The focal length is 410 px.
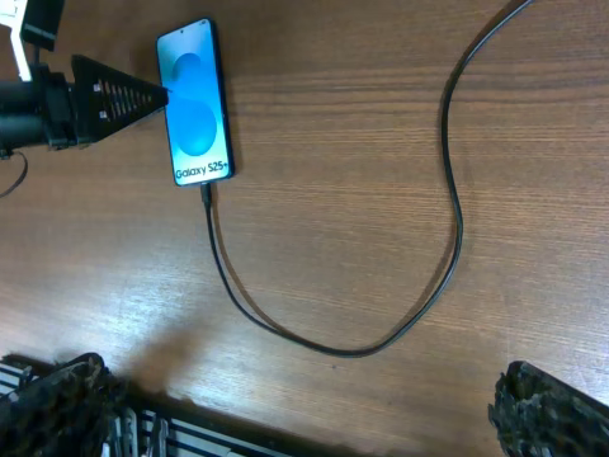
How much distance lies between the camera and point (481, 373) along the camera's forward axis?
33.1 cm

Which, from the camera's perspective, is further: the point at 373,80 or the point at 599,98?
the point at 373,80

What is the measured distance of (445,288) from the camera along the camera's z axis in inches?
13.29

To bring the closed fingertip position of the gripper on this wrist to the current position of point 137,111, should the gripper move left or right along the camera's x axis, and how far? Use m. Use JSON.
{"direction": "left", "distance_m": 0.146}

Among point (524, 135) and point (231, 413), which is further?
point (231, 413)

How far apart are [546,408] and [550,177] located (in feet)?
0.88

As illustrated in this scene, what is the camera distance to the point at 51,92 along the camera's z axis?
0.33 m

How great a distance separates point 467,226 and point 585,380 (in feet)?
0.46

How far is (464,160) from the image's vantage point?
12.69 inches

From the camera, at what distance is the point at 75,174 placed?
0.52 meters

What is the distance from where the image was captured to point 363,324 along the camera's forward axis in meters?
0.37

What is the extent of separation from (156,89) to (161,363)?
306 mm

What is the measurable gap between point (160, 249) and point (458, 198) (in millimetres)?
322

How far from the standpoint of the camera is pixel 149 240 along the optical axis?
474mm

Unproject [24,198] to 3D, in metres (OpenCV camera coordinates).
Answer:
(-0.385, -0.041, 0.566)

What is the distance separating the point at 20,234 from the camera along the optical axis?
0.58 metres

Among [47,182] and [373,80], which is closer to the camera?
[373,80]

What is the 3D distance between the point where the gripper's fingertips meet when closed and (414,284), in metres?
0.27

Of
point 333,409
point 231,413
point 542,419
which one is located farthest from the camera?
point 231,413

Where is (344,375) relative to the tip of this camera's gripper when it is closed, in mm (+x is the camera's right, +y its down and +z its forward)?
(37, 102, 289)

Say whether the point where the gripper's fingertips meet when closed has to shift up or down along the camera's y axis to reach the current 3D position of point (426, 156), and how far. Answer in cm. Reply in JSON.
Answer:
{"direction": "up", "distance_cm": 9.3}

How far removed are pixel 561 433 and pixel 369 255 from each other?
0.952ft

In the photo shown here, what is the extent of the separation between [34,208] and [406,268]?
503 millimetres

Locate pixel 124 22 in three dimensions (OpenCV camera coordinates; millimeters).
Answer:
(-202, -232, 461)

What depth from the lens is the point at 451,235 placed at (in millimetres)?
332

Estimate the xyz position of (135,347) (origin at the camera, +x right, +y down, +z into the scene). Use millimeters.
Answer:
(-205, 144, 499)

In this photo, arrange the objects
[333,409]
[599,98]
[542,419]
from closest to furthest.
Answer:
1. [542,419]
2. [599,98]
3. [333,409]
